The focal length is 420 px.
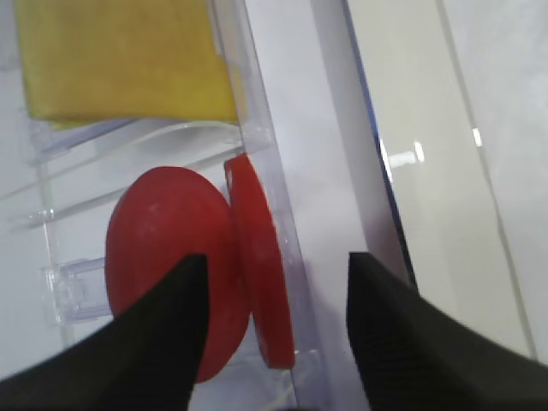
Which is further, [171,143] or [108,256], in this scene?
[171,143]

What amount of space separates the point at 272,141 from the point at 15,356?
0.832 ft

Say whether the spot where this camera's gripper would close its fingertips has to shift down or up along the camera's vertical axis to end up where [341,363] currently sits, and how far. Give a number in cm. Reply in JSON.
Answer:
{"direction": "down", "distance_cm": 5.3}

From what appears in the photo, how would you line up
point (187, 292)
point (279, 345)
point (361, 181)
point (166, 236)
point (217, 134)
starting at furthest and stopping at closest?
point (217, 134)
point (361, 181)
point (166, 236)
point (279, 345)
point (187, 292)

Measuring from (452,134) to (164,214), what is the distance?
118 millimetres

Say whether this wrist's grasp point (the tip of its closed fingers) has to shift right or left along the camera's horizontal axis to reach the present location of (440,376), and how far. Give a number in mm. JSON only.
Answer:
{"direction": "right", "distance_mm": 23}

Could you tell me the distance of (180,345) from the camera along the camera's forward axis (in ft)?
0.303

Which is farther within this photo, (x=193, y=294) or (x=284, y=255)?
(x=284, y=255)

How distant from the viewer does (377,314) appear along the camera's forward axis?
9.2 cm

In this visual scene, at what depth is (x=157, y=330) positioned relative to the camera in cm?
7.8

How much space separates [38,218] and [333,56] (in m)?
0.229

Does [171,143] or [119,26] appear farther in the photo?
[171,143]

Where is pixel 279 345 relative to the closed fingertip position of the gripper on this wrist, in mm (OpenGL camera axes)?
(1, -25, -18)

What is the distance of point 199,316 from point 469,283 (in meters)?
0.111

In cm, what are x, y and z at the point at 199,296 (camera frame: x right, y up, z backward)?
(-2.0, -2.9, -10.9)

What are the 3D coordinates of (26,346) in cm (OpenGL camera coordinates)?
(-17.5, -11.3, -29.8)

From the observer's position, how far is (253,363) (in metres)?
0.213

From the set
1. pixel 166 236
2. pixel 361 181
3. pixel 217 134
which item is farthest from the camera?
pixel 217 134

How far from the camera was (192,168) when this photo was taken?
0.231 m

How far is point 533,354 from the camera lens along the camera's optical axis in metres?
0.155

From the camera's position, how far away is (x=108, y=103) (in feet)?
0.539

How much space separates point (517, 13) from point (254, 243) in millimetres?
129

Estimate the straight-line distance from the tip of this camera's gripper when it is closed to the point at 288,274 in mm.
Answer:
83

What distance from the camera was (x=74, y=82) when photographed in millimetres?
159

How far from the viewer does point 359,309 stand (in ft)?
0.348

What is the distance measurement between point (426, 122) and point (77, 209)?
0.717 feet

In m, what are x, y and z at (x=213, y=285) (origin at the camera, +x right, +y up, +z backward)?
(-0.025, -0.041, -0.172)
